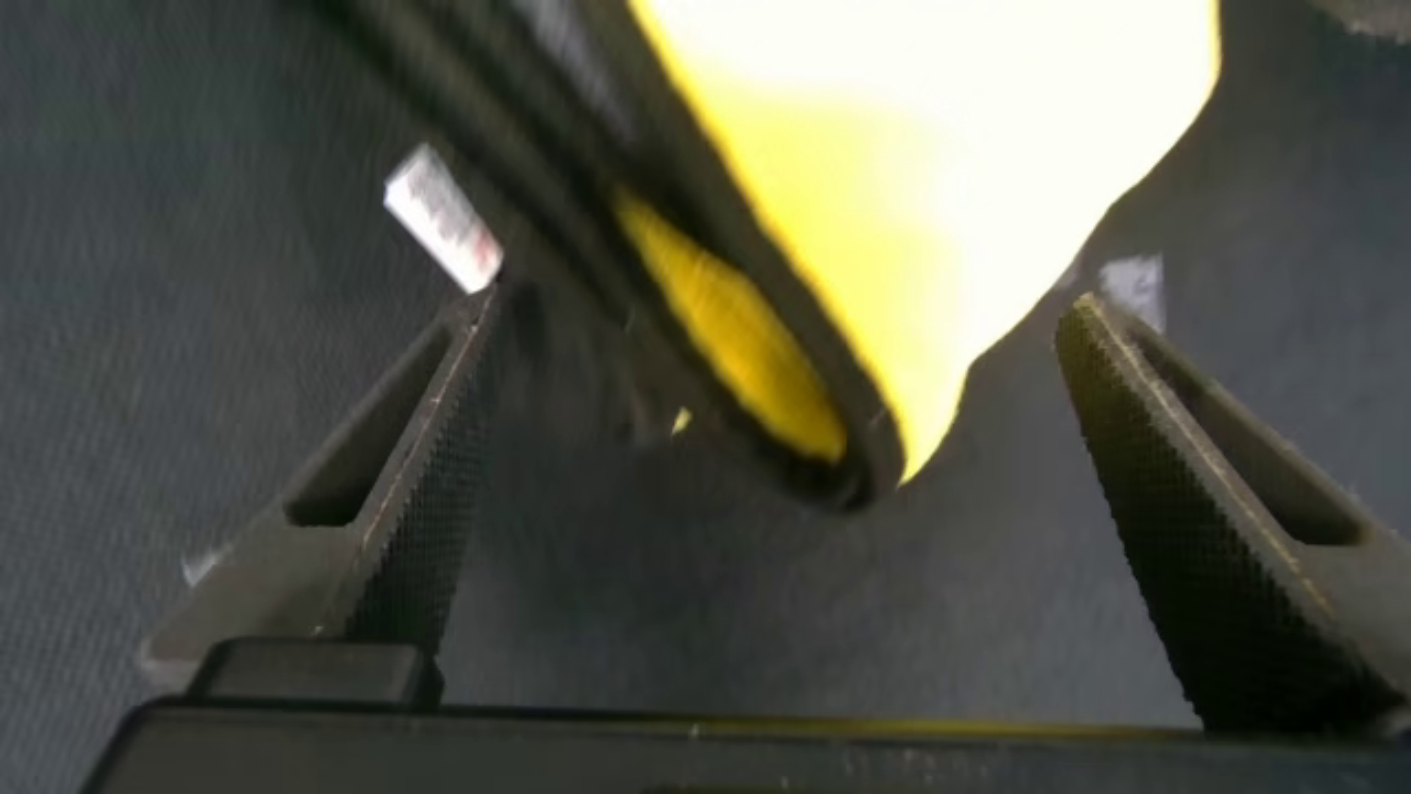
The estimated width of the small white tag located at x=424, y=197 is 11 millimetres.
